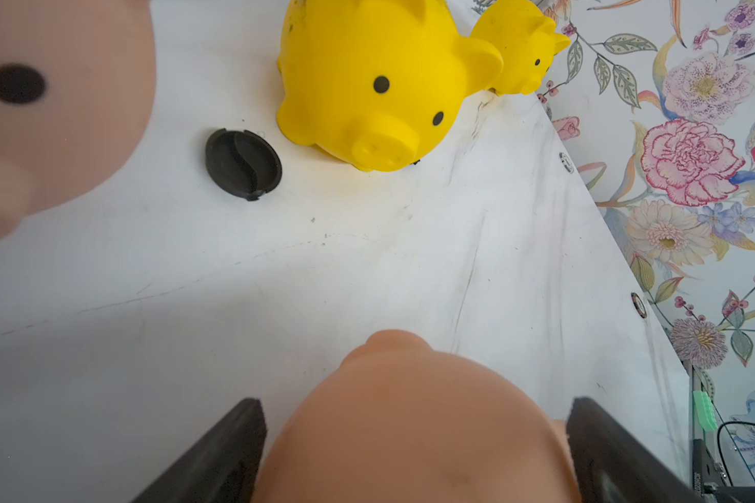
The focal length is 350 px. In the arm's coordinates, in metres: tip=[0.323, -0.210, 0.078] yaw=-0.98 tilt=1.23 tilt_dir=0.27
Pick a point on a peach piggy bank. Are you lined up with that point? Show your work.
Peach piggy bank: pixel (454, 479)
Spot straight below the gripper: (298, 445)
Offset right in the image ≈ -0.005 m, after correcting for the viewing angle (in raw pixels, the point is right of the landing spot)
Offset up in the image ≈ -0.013 m
Image right, in the arm's axes = (cos(yaw), sin(yaw)) = (cos(-0.98), sin(-0.98)) = (0.557, -0.830)
Image up, in the arm's axes = (-sin(yaw), cos(yaw)) = (0.830, 0.557)
Move = offset right × image right + offset up × image up = -0.005 × (0.557, -0.830) + (-0.013) × (0.830, 0.557) = (-0.014, -0.003) m
New position = tip + move = (0.323, -0.210) + (-0.014, -0.003) = (0.309, -0.213) m
Distance to move = √((-0.014)² + (-0.003)²) = 0.014 m
Lined up (within 0.02 m)? 0.014 < 0.02, so yes
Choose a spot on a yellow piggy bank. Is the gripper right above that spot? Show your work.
Yellow piggy bank: pixel (512, 26)
Spot straight below the gripper: (298, 445)
Offset right in the image ≈ 0.150 m
Offset up in the image ≈ 0.418 m
Image right, in the arm's axes = (cos(yaw), sin(yaw)) = (cos(-0.98), sin(-0.98)) = (0.557, -0.830)
Image up, in the arm's axes = (-sin(yaw), cos(yaw)) = (0.830, 0.557)
Move = offset right × image right + offset up × image up = 0.150 × (0.557, -0.830) + 0.418 × (0.830, 0.557) = (0.430, 0.108) m
New position = tip + move = (0.323, -0.210) + (0.430, 0.108) = (0.753, -0.102) m
Distance to move = √(0.430² + 0.108²) = 0.443 m
Lined up (within 0.02 m)? 0.443 ≥ 0.02, so no
